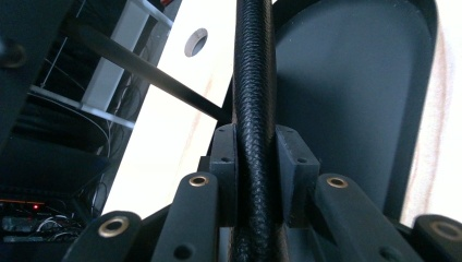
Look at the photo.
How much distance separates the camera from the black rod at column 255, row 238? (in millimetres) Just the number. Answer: 102
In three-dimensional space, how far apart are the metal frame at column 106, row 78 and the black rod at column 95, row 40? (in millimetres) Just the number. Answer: 1403
